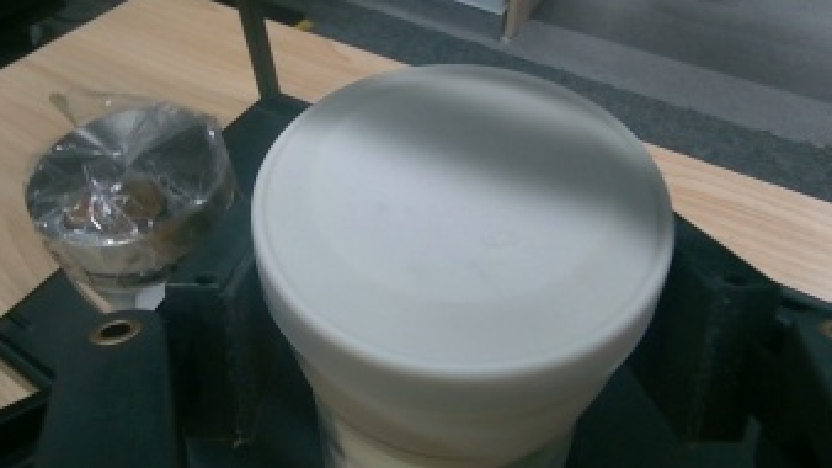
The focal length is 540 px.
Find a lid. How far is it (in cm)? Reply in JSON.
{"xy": [464, 220], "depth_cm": 7.3}
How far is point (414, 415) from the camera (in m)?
0.066
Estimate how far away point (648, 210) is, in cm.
7.4
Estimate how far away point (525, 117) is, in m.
0.087
